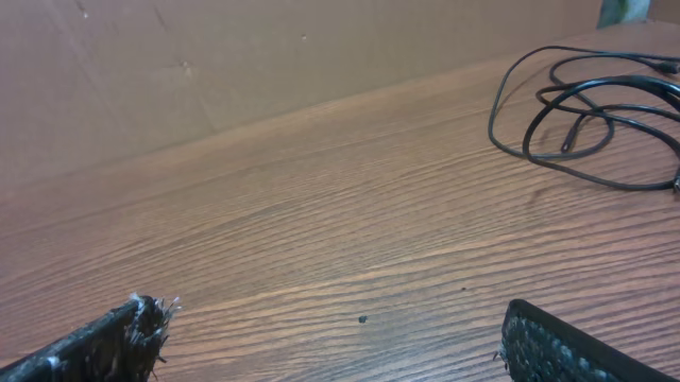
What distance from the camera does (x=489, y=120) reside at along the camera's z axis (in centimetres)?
42.0

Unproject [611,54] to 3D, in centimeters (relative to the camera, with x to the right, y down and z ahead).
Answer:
(38.9, -19.1, 48.3)

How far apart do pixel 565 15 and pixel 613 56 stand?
12.5 centimetres

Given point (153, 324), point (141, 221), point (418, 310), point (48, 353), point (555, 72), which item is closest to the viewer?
point (48, 353)

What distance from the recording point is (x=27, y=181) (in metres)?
0.626

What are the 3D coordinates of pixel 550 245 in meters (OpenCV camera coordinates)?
(0.162, 0.043, 0.259)

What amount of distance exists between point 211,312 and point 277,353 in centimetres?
7.8

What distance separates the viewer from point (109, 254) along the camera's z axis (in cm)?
38.9

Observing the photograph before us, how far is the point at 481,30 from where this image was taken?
555 mm

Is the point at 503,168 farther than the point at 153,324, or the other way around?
the point at 503,168

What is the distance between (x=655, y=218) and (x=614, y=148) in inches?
3.86

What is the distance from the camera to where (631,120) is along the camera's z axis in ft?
1.149

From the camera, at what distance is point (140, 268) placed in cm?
35.5

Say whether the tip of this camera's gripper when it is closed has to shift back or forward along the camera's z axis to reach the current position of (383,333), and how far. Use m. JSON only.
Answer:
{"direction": "forward", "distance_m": 0.142}

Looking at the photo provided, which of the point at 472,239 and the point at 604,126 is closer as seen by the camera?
the point at 472,239

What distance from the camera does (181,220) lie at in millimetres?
410

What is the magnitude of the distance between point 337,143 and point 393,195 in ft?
0.476

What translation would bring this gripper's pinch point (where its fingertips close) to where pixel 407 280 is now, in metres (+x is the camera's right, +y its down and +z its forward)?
(0.055, 0.036, 0.171)

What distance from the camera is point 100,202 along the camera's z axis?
0.500 m

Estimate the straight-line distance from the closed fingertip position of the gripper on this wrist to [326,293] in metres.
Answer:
0.187

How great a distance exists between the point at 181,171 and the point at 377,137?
0.297 metres

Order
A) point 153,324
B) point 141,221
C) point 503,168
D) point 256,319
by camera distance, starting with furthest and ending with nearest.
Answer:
point 141,221
point 503,168
point 256,319
point 153,324

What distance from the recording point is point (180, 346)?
26.9 centimetres

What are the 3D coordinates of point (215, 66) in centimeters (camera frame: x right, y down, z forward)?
(-19.4, -19.6, 54.7)

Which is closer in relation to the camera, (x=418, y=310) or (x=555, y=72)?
(x=418, y=310)

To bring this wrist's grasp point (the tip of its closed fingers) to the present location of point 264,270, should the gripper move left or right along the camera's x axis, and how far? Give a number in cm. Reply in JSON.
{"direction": "left", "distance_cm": 6.6}

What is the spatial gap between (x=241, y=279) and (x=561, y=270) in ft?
0.836
